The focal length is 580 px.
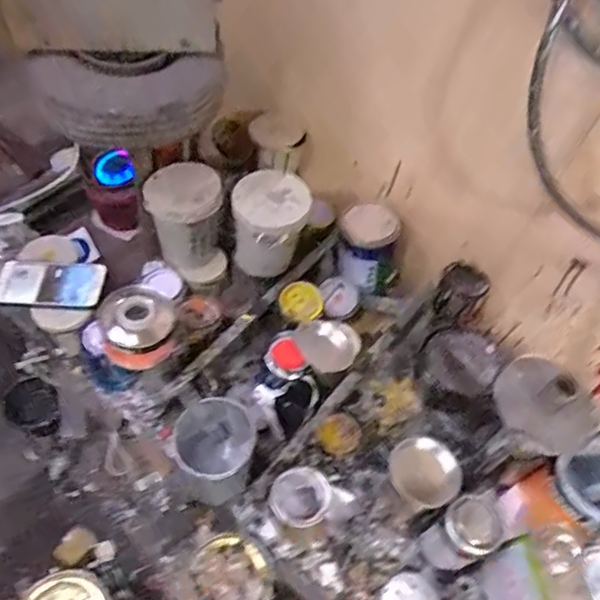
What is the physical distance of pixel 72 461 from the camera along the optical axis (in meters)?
1.394

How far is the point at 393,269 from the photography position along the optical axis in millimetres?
994

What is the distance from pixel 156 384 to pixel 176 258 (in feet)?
0.659

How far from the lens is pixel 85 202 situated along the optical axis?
3.570 feet

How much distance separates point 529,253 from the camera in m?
0.901

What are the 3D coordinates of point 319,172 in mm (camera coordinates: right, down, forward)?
(36, -236, 1078)

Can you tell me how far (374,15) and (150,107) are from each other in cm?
35.9

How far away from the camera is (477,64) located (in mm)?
782

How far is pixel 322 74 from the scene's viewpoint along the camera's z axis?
0.957 meters

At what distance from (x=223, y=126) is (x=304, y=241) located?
0.811 feet

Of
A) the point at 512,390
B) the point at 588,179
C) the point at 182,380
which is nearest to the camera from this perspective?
the point at 512,390

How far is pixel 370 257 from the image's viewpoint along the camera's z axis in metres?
0.966

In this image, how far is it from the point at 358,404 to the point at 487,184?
0.400m

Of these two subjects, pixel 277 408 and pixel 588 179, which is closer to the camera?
pixel 588 179

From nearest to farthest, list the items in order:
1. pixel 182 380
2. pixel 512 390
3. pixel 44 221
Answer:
pixel 512 390 → pixel 182 380 → pixel 44 221

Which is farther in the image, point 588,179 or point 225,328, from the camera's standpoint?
point 225,328

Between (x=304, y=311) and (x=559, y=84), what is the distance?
45.7 cm

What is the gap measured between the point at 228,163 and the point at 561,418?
755 mm

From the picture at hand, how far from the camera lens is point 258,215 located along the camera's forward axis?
0.826 m

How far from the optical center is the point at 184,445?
0.848m

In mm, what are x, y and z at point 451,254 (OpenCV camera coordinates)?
(255, -77, 982)

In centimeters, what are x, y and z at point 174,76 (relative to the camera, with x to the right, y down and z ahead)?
(-16.0, -28.5, 74.3)

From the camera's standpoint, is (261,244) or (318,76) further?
(318,76)
